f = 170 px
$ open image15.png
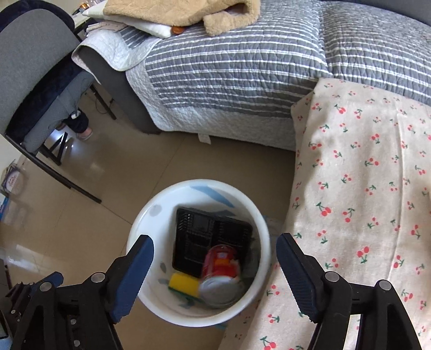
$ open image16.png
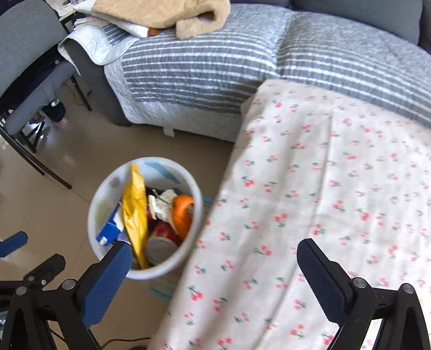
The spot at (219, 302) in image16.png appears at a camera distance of 17.4 centimetres.
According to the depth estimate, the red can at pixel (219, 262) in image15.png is 23.8 centimetres from the camera.
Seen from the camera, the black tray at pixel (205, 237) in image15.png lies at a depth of 28.4 centimetres.
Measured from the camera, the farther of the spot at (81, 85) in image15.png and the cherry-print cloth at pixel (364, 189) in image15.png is the spot at (81, 85) in image15.png.
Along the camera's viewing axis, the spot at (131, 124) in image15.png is 95.4 centimetres out.
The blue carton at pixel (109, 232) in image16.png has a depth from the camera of 23.3 centimetres.
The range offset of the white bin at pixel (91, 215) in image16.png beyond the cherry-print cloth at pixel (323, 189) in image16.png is 4.7 centimetres.
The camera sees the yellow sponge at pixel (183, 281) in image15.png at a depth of 25.2 centimetres.
